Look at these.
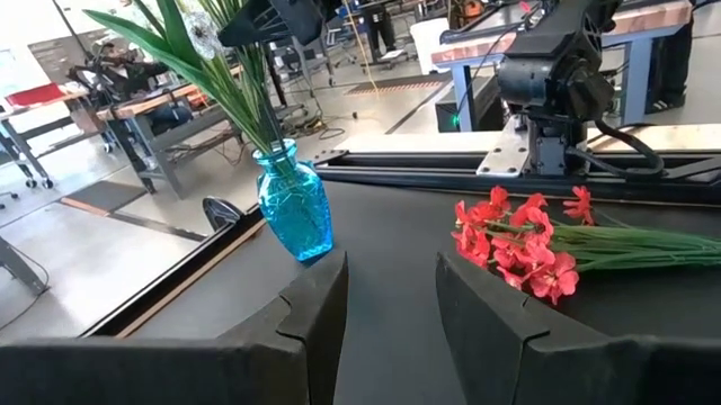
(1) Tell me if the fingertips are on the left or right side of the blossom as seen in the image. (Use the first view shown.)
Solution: right
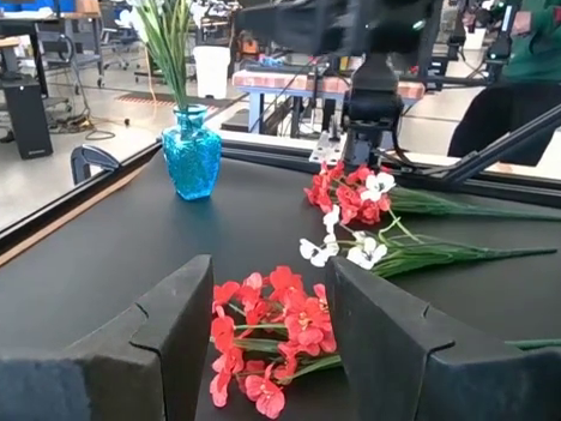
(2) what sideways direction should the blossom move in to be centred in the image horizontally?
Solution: left
